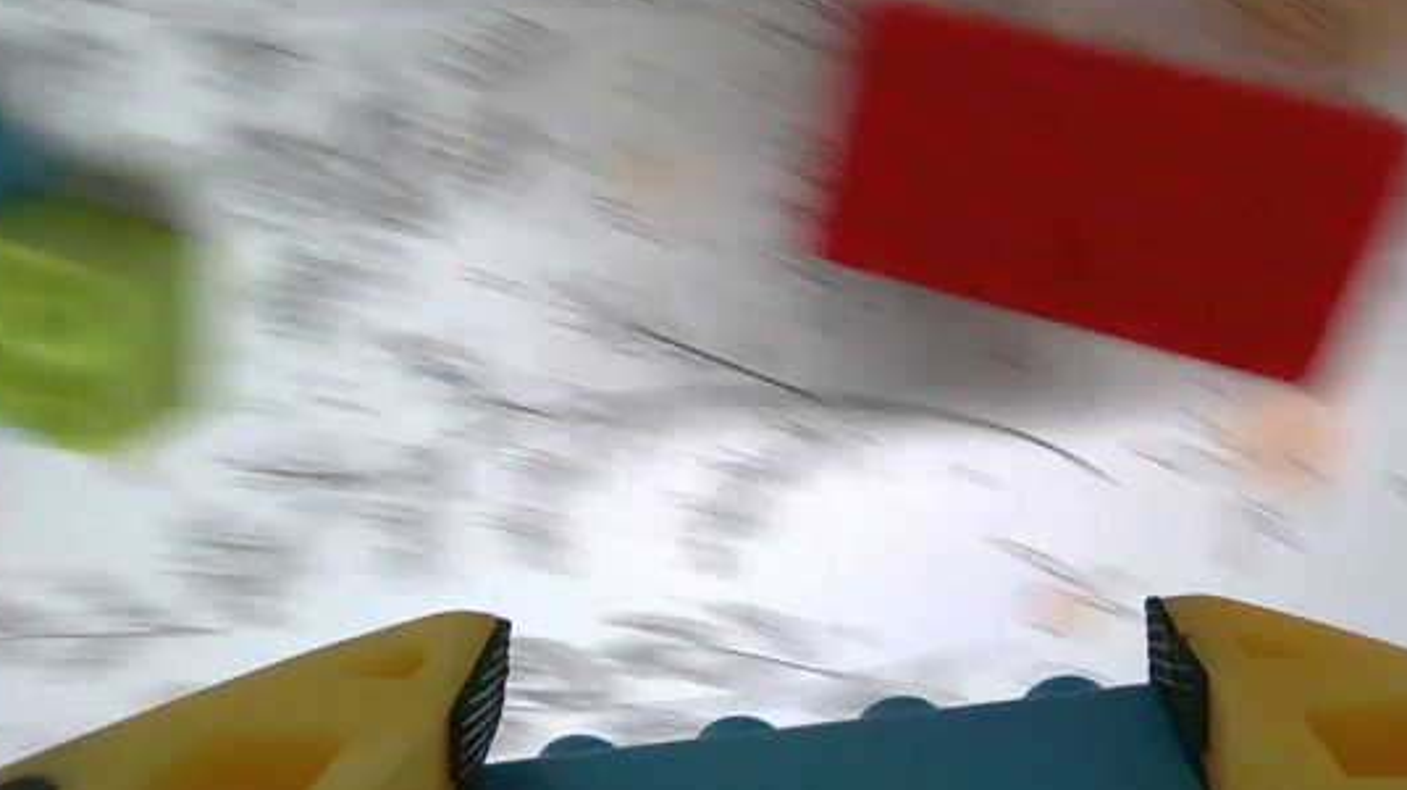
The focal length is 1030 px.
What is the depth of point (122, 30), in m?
0.152
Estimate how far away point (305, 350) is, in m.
0.164
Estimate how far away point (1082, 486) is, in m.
0.146
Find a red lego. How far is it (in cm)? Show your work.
Location: (1111, 192)
Edges: (849, 122), (1359, 255)
Apparent size = √((1359 − 849)² + (255 − 122)²) = 527 px
Actual size ≈ 5.8 cm
Distance = focal length × actual size ÷ apparent size = 1030 × 5.8 ÷ 527 = 11.3 cm
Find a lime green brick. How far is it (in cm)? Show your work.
Location: (74, 287)
Edges: (74, 200), (74, 447)
Apparent size = 447 − 200 = 247 px
Actual size ≈ 3.8 cm
Distance = focal length × actual size ÷ apparent size = 1030 × 3.8 ÷ 247 = 15.8 cm
